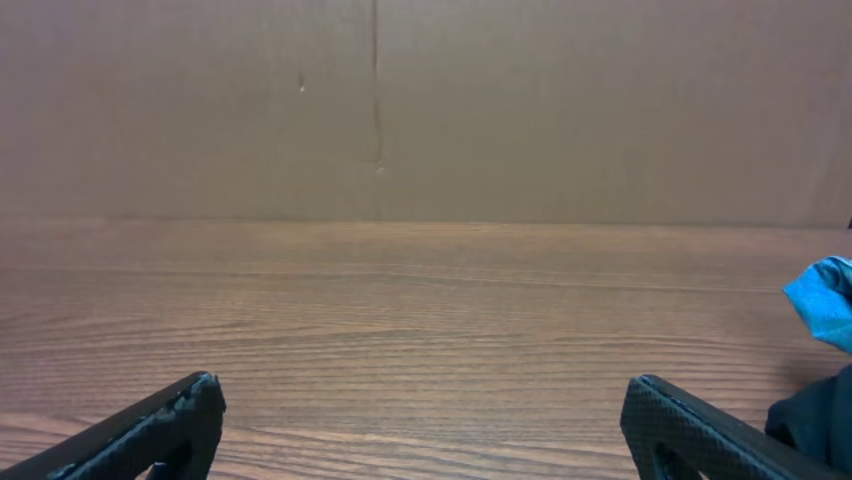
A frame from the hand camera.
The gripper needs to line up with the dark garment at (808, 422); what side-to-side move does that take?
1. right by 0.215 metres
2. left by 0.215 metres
1
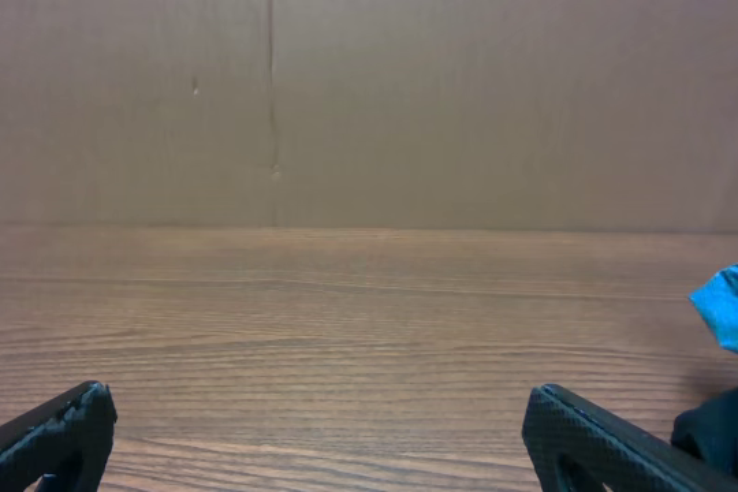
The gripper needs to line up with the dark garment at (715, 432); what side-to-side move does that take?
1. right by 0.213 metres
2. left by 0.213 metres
1
